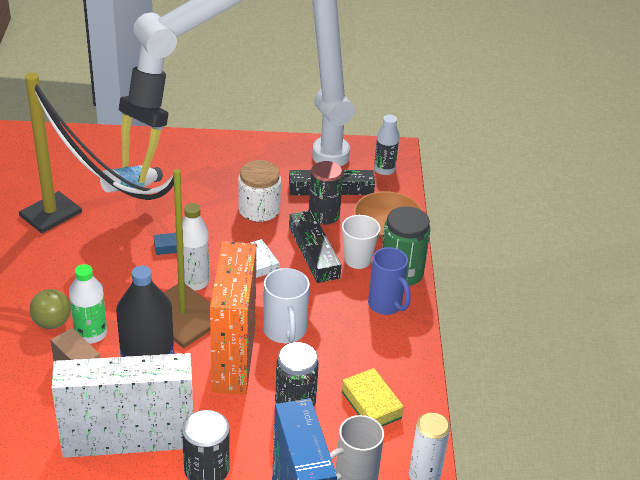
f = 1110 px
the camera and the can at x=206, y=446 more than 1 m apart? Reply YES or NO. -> YES
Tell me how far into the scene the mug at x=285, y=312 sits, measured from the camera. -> 2.00 m
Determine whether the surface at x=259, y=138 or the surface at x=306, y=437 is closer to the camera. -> The surface at x=306, y=437
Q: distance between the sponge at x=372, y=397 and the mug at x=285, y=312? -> 0.22 m
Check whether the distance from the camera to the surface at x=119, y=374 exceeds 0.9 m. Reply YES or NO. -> YES
